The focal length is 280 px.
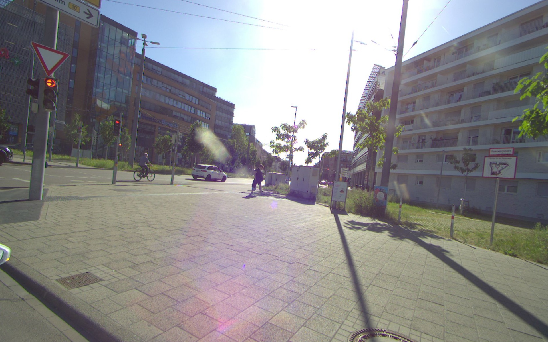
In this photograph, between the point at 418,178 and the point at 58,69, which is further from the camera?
the point at 418,178

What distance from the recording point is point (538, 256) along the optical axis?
6.58 meters

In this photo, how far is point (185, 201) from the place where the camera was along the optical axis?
10.5 m

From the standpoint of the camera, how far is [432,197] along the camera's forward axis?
3901 centimetres

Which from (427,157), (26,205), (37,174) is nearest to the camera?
(26,205)

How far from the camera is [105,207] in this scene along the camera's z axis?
754 cm

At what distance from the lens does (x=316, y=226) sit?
7834 mm

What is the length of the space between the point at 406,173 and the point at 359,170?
2148 cm

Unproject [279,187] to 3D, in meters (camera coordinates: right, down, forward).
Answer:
(0.34, 0.70, 23.58)

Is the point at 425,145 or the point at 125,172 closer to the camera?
the point at 125,172

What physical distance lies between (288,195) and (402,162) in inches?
1299

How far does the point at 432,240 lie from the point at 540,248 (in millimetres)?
2535

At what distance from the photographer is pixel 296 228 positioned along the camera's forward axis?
736 cm

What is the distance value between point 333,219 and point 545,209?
97.7 feet

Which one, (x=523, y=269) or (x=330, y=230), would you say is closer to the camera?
(x=523, y=269)

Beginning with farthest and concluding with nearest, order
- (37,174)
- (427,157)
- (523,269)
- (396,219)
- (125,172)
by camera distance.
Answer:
(427,157)
(125,172)
(37,174)
(396,219)
(523,269)

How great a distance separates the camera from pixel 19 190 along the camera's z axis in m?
9.15

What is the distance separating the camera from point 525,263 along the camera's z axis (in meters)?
6.18

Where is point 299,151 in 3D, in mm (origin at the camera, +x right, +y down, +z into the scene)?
(1977, -2149, 23028)

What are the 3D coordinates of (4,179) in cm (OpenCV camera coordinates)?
(-1077, 3, 1120)

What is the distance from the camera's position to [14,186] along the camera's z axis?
32.9 feet

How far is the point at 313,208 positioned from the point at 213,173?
17757 mm

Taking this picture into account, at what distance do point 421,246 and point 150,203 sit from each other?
7905mm
